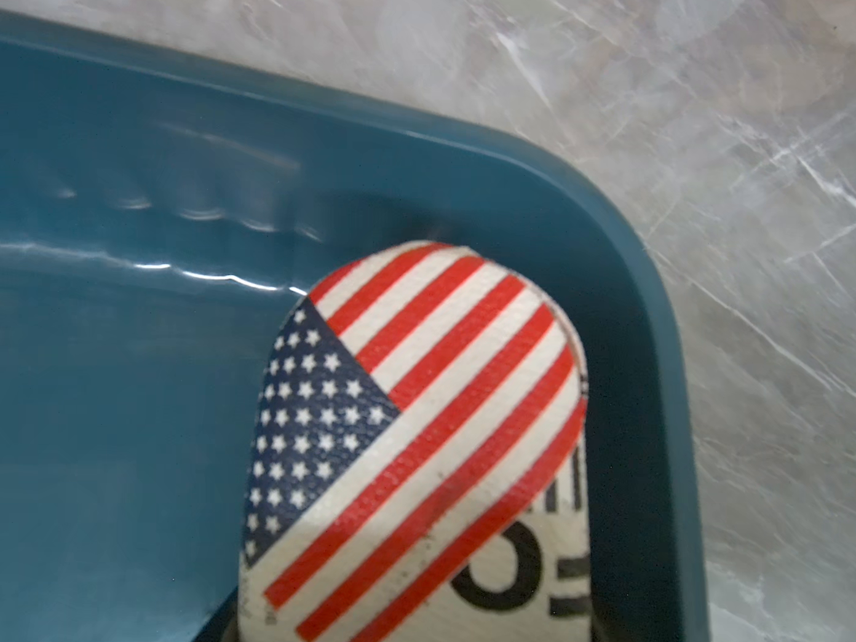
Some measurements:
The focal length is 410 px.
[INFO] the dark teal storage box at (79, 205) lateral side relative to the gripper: Left.
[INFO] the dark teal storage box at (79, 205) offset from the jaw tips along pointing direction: 0.07 meters.
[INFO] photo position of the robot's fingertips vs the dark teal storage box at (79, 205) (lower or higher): Lower.
